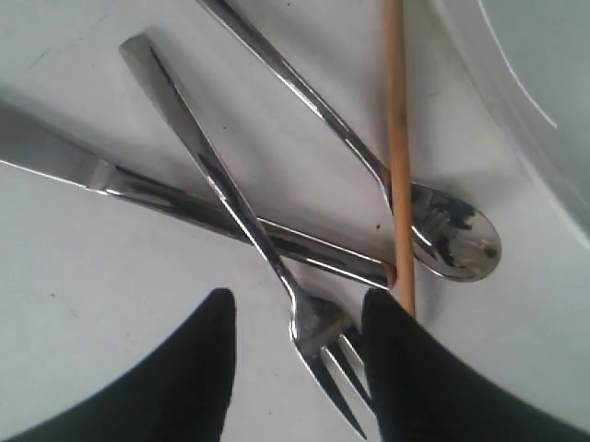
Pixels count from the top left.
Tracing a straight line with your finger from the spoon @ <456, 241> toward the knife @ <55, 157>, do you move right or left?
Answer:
left
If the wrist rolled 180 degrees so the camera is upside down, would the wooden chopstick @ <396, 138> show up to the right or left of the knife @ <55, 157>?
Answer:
left
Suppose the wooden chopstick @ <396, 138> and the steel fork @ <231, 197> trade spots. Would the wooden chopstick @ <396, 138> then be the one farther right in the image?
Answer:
no
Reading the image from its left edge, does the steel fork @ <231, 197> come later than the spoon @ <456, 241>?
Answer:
no
